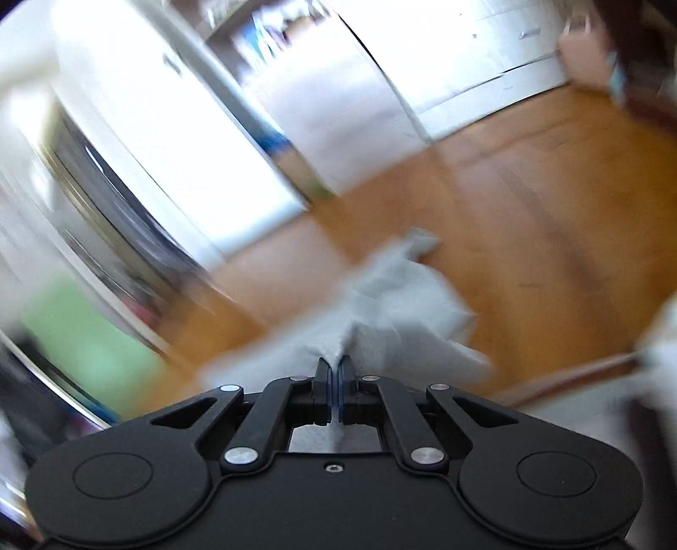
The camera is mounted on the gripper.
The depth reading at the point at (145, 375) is 1.047 m.
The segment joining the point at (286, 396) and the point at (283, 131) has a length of 1.214 m.
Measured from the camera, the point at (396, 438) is 0.064 m away.
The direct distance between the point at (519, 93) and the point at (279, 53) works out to 0.874 m.
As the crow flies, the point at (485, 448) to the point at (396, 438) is 0.020 m.
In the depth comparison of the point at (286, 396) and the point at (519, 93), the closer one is the point at (286, 396).
